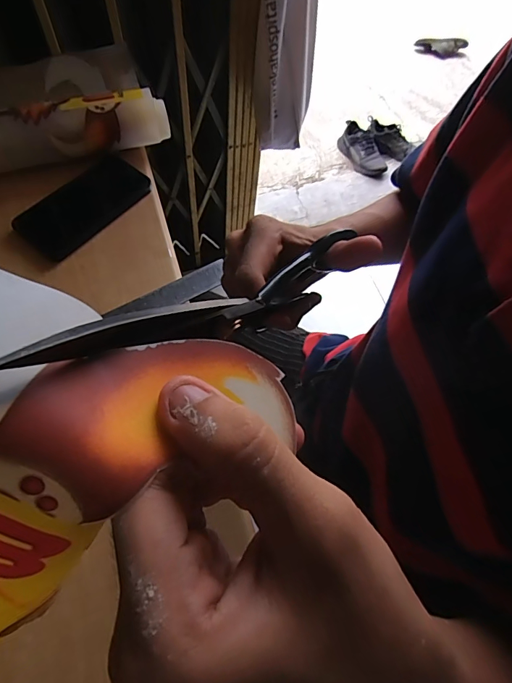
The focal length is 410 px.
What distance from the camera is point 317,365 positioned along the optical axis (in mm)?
543

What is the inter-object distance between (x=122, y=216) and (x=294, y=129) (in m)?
0.457

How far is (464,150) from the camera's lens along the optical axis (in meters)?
0.267

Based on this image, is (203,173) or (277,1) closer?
(277,1)

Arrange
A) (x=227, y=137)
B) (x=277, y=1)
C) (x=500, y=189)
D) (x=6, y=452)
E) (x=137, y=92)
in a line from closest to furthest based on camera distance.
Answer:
(x=6, y=452) → (x=500, y=189) → (x=137, y=92) → (x=277, y=1) → (x=227, y=137)

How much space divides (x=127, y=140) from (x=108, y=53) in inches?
6.39

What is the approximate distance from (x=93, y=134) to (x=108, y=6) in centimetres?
55.3

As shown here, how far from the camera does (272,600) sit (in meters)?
0.100

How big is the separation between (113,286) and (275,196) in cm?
118.9

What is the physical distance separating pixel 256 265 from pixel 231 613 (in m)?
0.185

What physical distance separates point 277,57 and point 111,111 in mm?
338

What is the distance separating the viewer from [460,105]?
32.5 cm

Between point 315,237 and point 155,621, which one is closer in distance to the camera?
point 155,621

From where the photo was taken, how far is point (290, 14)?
2.027 ft

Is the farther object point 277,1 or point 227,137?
point 227,137

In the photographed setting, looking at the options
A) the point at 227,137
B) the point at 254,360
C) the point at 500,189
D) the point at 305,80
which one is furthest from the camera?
the point at 227,137

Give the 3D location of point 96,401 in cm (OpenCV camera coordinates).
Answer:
(-4.1, 1.5, 10.4)

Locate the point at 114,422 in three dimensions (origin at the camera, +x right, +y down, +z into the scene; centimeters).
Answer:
(-3.7, 2.1, 10.5)

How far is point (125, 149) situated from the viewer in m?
0.501

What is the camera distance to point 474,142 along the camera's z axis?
0.849ft

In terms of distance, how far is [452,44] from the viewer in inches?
81.14

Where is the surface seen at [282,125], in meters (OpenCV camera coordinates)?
(0.049, -0.406, 0.752)

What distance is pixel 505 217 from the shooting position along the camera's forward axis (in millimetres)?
222
